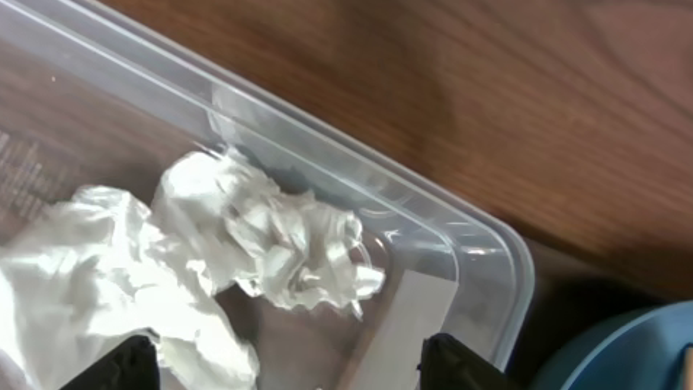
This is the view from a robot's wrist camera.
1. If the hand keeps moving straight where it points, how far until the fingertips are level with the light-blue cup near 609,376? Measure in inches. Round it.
4 inches.
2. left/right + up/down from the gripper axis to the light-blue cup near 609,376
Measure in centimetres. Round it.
17 centimetres to the right; 13 centimetres down.
